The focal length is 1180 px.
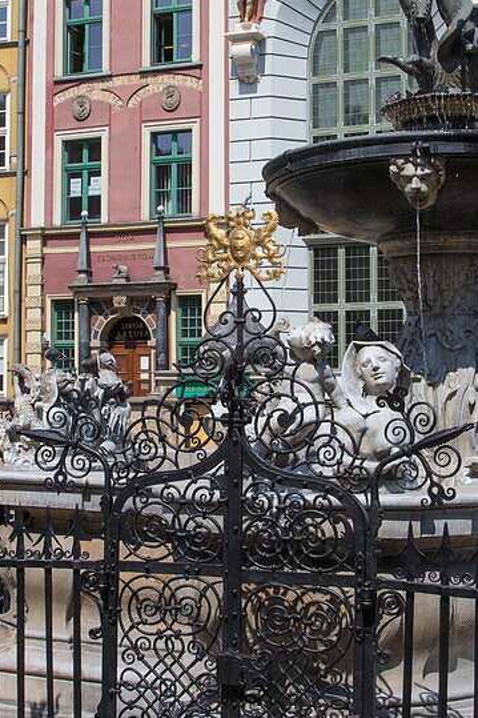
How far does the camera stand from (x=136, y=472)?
19.1 feet

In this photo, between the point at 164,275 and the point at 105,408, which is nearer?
the point at 105,408

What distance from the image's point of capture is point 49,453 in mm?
7070

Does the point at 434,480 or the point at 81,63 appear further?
the point at 81,63

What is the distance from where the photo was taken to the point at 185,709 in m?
5.48

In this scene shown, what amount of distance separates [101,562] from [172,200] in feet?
81.4

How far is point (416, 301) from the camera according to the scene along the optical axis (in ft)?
28.5

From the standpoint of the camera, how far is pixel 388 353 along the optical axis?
22.6 ft

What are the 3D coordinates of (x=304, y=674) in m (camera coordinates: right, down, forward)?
(0.29, 1.41, 5.33)

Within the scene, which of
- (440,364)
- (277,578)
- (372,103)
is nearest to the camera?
(277,578)

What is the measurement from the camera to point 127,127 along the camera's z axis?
3020 cm

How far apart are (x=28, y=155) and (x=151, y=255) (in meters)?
4.73

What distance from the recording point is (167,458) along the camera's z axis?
5.87 meters

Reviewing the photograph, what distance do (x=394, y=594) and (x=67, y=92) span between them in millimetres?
27529

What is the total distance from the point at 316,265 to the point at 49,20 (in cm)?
1010

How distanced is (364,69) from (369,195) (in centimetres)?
2054

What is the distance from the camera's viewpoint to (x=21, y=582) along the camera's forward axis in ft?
18.8

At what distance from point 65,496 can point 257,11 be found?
73.4ft

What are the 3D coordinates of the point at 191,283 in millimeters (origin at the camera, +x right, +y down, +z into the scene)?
(-1184, -1882, 29232)

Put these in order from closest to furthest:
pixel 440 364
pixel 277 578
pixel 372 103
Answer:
1. pixel 277 578
2. pixel 440 364
3. pixel 372 103

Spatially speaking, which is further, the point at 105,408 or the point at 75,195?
the point at 75,195

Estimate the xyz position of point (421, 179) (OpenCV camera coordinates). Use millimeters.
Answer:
(1158, -1141, 7466)

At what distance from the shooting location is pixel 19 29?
104 ft
